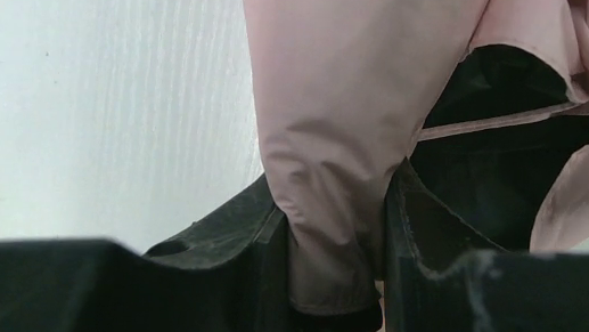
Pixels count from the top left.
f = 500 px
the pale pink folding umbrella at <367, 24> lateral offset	0.5 centimeters to the right
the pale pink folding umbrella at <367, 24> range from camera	10.0 centimeters
